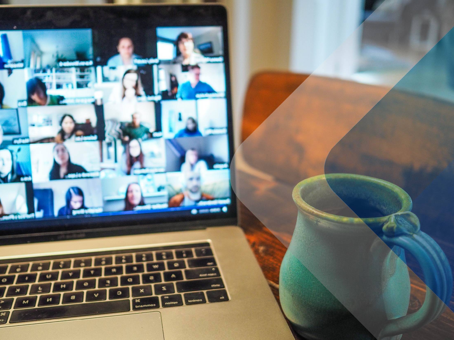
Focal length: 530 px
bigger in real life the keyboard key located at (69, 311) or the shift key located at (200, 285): keyboard key
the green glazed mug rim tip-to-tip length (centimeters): 8.3
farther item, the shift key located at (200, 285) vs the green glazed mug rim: shift key
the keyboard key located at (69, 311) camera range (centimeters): 42.0
